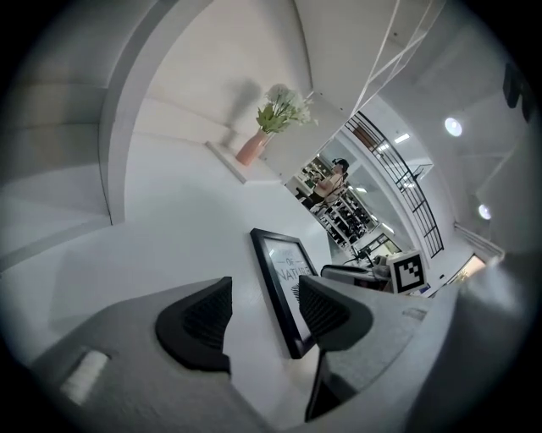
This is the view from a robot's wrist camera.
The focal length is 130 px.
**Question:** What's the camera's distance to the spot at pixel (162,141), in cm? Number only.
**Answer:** 21

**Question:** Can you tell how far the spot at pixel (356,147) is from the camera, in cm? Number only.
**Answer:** 349

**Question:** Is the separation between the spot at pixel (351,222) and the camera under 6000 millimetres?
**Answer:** Yes.

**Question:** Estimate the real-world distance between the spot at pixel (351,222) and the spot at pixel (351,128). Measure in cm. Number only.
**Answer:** 341

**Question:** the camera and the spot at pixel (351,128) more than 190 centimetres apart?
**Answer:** Yes.

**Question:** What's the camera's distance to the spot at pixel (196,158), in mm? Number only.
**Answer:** 269

